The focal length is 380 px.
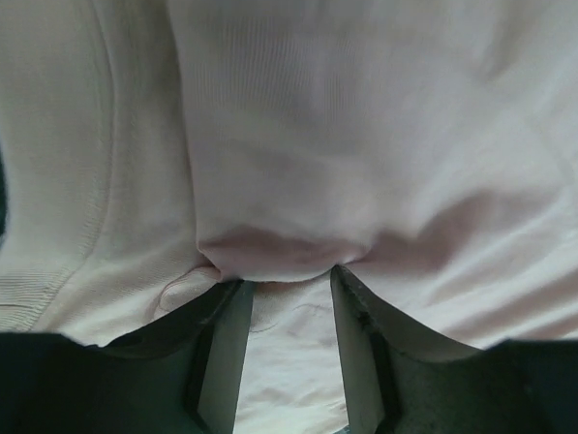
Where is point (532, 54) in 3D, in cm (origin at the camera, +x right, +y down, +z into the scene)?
(7.3, -4.8, 11.1)

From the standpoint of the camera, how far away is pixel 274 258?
0.139 m

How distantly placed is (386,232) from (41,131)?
11.8 centimetres

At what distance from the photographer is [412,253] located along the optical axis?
160mm

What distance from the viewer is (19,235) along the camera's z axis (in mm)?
110

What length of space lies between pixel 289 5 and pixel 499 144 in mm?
92

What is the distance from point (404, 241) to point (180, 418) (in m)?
0.116

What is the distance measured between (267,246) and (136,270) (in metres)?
0.046

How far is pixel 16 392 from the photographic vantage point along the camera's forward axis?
3.1 centimetres

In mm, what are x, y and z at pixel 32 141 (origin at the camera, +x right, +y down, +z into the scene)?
(-62, -18, 92)

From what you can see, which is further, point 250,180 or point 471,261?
point 471,261

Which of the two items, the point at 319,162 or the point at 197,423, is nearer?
the point at 197,423

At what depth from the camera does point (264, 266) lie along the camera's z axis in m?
0.139

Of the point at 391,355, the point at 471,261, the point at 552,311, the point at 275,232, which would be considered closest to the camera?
the point at 391,355

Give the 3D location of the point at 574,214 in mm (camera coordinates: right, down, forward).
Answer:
(129, -1, 166)

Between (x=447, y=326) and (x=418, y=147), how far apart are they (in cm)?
13.9

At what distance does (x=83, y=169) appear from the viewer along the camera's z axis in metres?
0.101

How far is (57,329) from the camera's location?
0.457 feet

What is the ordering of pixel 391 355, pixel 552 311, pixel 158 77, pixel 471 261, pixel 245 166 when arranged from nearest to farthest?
pixel 391 355, pixel 158 77, pixel 245 166, pixel 471 261, pixel 552 311

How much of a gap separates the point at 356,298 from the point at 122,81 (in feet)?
0.261

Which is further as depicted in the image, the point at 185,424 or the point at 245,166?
the point at 245,166

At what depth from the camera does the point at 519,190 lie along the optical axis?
14.8 centimetres

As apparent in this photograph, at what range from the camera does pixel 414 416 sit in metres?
0.055
